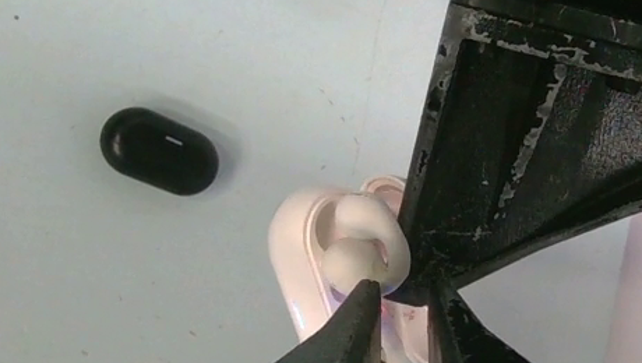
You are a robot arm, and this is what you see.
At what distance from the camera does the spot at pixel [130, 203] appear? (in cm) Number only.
36.9

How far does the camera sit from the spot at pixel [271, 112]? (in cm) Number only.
41.5

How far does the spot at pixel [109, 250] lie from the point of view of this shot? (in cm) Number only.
36.3

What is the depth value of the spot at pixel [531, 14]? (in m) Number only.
0.105

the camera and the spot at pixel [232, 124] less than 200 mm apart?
No.

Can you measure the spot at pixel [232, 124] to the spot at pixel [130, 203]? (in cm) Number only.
8.0

